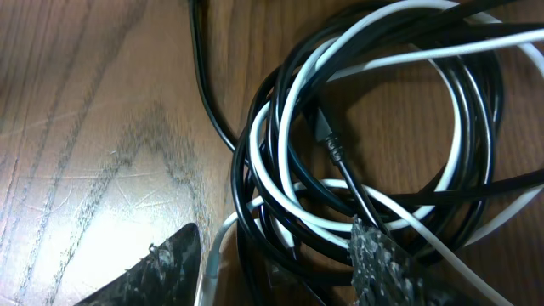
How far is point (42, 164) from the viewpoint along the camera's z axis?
0.420ft

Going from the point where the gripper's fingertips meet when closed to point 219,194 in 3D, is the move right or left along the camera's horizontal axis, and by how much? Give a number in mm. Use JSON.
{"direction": "left", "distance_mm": 21}

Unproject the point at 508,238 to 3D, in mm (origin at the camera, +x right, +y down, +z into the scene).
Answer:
(89, 32, 101)

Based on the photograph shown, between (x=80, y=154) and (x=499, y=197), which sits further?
(x=80, y=154)

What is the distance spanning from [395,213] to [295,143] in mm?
47

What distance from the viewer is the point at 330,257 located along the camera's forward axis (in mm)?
99

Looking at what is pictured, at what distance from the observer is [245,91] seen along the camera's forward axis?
0.414 feet

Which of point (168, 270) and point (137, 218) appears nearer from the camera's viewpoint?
point (168, 270)

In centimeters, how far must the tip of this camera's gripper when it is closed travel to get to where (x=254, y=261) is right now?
1.7

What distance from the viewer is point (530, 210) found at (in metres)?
0.103

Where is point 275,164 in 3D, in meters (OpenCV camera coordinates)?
(0.002, 0.004, 0.098)

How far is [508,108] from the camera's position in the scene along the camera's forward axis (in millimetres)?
113

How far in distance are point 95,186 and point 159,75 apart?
5.9 cm

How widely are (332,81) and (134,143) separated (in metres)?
0.094

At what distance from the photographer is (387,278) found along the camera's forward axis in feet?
0.222

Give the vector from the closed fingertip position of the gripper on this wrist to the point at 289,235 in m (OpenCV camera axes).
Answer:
(0.008, -0.004, 0.008)

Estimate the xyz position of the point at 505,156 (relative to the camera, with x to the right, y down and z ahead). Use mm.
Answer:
(93, 2, 108)

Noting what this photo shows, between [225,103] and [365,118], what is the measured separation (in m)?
0.062

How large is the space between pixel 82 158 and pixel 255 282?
9.6 cm

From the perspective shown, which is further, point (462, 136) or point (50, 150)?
point (50, 150)

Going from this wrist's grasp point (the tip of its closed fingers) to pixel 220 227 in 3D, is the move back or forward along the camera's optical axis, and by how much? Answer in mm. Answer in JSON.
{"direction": "forward", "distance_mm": 18}

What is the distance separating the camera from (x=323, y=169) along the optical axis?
114mm

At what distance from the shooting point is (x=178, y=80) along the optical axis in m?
0.131

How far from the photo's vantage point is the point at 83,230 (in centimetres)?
11.9

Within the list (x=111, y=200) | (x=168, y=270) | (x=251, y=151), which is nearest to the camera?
(x=168, y=270)

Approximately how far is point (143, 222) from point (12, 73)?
110 mm

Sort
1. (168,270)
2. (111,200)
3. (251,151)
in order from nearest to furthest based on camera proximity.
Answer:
(168,270) → (251,151) → (111,200)
